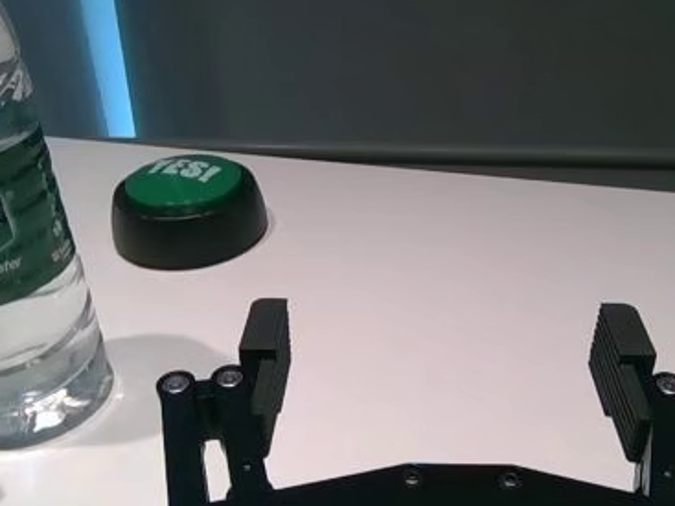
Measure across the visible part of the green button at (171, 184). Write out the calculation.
Real size: about 6.0 cm
Opposite edges: (125, 184), (238, 184)
Size in the image = 238 - 125 = 113 px
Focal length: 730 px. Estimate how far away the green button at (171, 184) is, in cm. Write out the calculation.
Distance from the camera = focal length * real size / size in the image = 730 * 6.0 / 113 = 38.8 cm
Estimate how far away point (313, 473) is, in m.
0.261
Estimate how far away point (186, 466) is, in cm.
12.8
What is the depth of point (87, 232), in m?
0.411
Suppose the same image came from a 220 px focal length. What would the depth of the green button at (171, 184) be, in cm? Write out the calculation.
Distance from the camera = focal length * real size / size in the image = 220 * 6.0 / 113 = 11.7 cm
